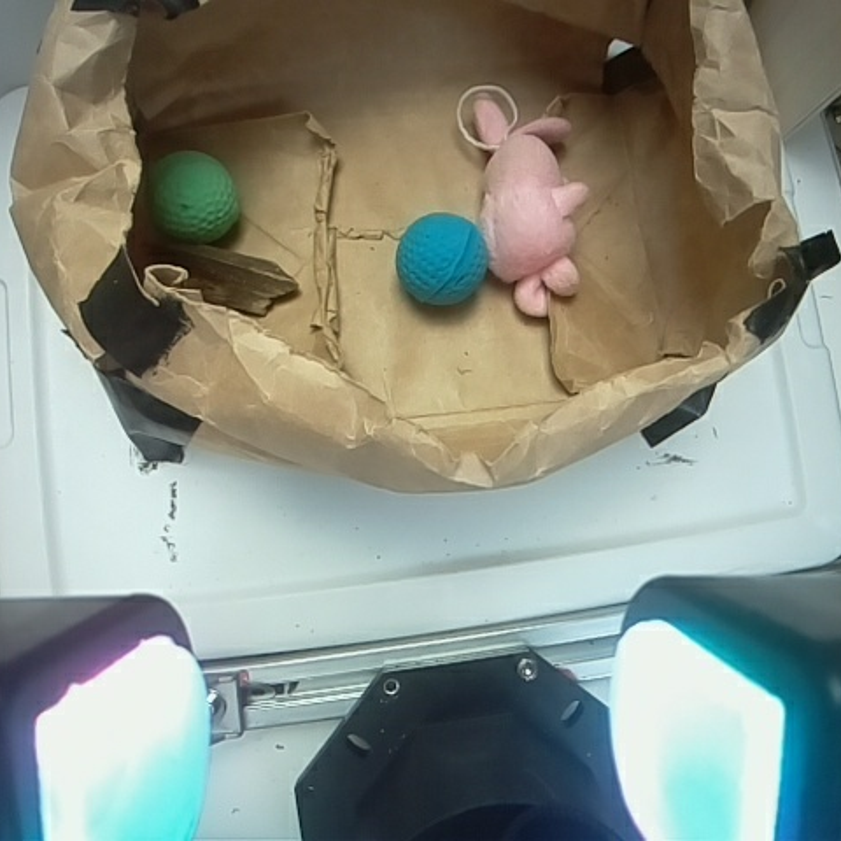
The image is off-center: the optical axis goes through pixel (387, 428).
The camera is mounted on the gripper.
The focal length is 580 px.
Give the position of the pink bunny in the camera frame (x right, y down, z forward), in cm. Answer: (6.1, -9.7, 24.4)
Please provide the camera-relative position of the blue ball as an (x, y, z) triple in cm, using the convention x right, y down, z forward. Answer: (2.2, -7.3, 24.3)
